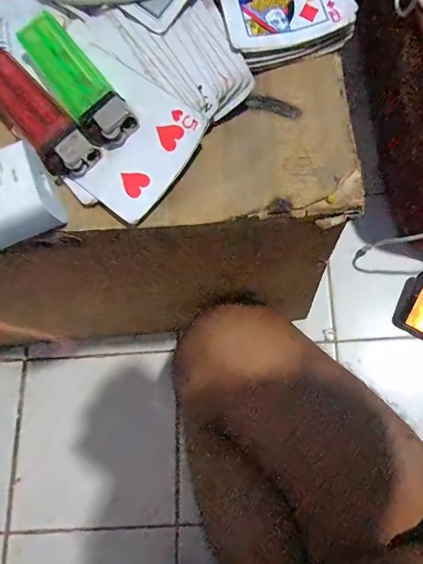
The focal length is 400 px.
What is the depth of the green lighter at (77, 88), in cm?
19.9
